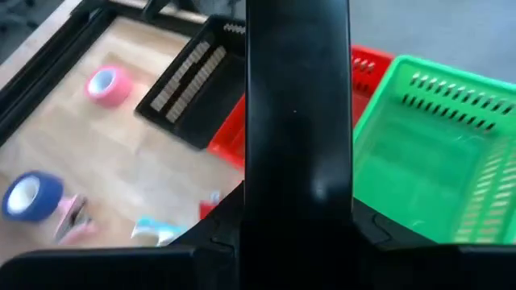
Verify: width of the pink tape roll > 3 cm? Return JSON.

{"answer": true}

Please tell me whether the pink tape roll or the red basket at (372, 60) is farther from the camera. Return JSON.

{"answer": "pink tape roll"}

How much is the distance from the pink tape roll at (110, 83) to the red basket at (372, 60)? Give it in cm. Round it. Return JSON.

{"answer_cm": 35}

